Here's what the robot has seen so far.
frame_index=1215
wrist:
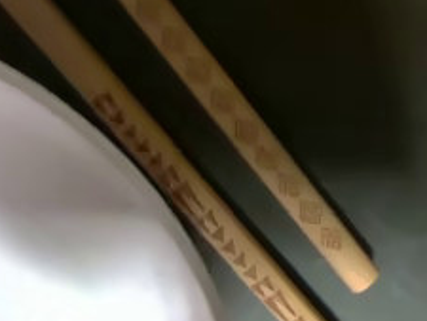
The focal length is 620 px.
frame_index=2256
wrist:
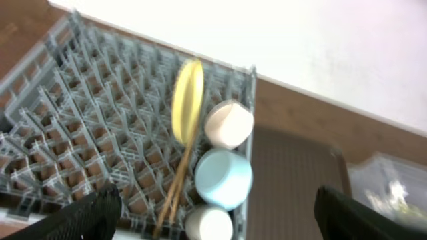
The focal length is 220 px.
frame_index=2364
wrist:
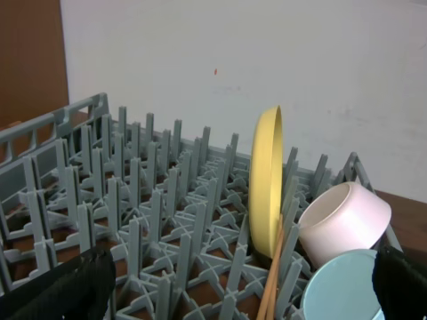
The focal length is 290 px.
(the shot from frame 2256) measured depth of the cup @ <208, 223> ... 35.6 cm
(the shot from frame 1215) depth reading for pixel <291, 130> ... 12.5 cm
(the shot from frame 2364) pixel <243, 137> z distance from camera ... 63.4 cm
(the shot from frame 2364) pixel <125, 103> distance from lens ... 69.0 cm
